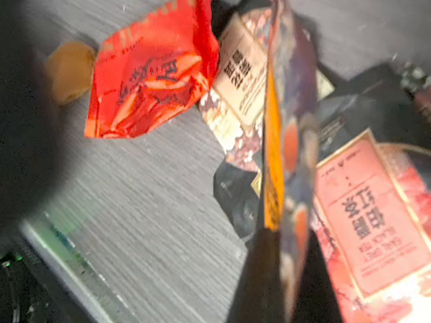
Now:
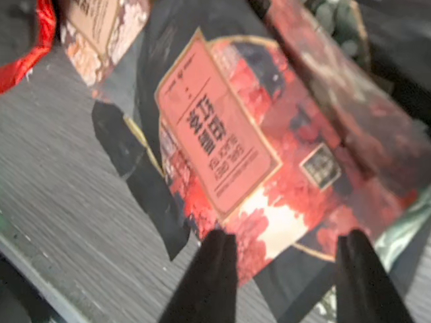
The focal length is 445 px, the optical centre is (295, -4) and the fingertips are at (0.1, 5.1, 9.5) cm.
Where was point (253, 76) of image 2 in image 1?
[420, 181]
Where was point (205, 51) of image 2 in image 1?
[373, 150]
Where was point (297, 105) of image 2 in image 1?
out of view
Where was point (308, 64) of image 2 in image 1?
out of view
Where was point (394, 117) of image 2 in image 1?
out of view
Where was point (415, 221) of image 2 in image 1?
out of view
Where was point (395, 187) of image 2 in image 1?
out of view
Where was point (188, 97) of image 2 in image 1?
[348, 185]
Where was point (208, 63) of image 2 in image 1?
[375, 161]
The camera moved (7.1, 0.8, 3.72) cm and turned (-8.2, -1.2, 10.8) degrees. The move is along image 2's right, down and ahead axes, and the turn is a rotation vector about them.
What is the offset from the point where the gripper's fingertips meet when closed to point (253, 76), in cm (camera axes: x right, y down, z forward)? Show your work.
Same point in image 1: (420, 181)
Lens distortion: small
Without the rotation = (420, 181) rotated by (8.2, 1.2, -10.8) degrees = (450, 85)
Parallax in x = 450 - 253 = 197 px
Pixels from centre = 450 - 295 = 155 px
Depth = (focal length * move right - pixels from centre * move ahead) / parallax = (445 * 7.1 - 155 * 3.72) / 197 = (3159.5 - 576.6) / 197 = 2582.9 / 197 = 13.1 cm
Right of the camera ~ -1.2 cm
Down from the camera ~ 2.2 cm
Offset = (right, down, depth) - fingertips = (-1.2, 2.2, 13.1) - (0.1, 5.1, 9.5) = (-1.3, -2.9, 3.6) cm
Between the fingers? no
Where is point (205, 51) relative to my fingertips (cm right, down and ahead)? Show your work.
Same point in image 1: (373, 150)
Lens distortion: small
Without the rotation = (373, 150) rotated by (8.2, 1.2, -10.8) degrees = (400, 65)
Parallax in x = 400 - 205 = 195 px
Pixels from centre = 400 - 295 = 105 px
Depth = (focal length * move right - pixels from centre * move ahead) / parallax = (445 * 7.1 - 105 * 3.72) / 195 = (3159.5 - 390.6) / 195 = 2768.9 / 195 = 14.2 cm
Right of the camera ~ -2.9 cm
Down from the camera ~ 1.6 cm
Offset = (right, down, depth) - fingertips = (-2.9, 1.6, 14.2) - (0.1, 5.1, 9.5) = (-3.0, -3.5, 4.7) cm
Between the fingers? no
